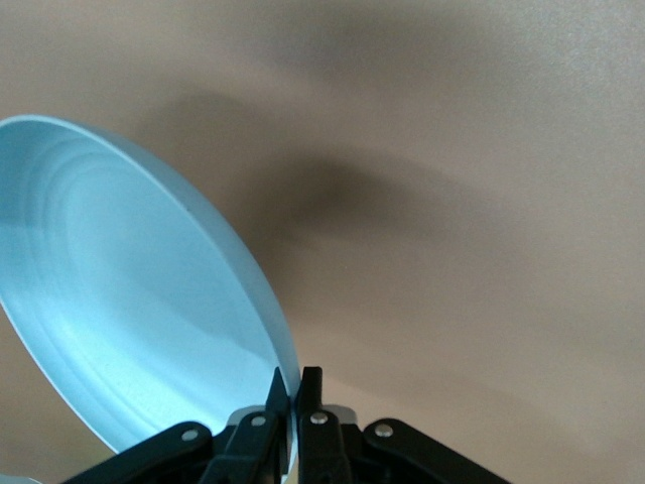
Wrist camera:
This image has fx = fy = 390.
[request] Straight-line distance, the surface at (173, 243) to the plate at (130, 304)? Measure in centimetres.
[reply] 5.3 cm
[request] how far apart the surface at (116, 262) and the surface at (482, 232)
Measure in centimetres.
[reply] 20.3 cm
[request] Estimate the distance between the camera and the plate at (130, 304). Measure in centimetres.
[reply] 19.2 cm
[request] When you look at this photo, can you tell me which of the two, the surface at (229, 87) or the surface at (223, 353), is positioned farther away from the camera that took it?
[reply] the surface at (229, 87)
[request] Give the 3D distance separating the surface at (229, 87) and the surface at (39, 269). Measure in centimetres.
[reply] 14.6 cm
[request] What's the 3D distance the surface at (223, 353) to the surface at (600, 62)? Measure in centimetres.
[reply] 22.5 cm
